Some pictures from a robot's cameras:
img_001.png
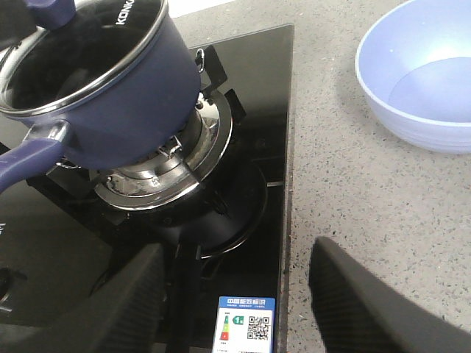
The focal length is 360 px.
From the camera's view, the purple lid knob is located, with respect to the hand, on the left.
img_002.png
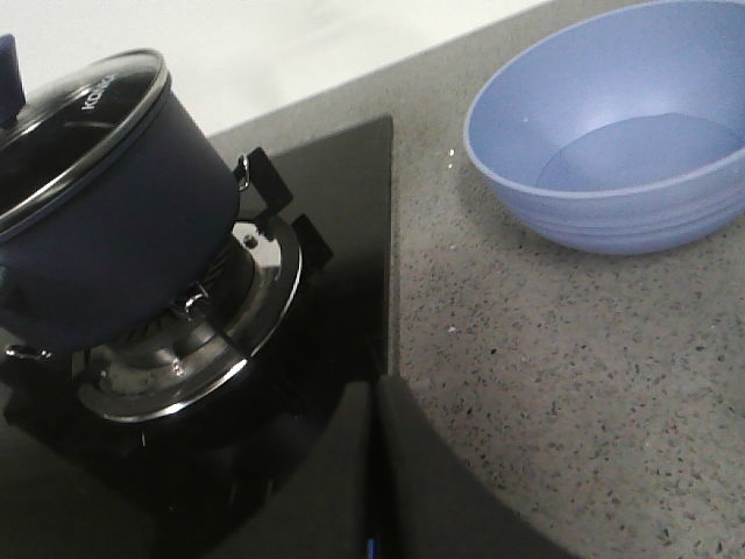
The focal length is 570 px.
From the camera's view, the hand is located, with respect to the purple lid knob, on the right.
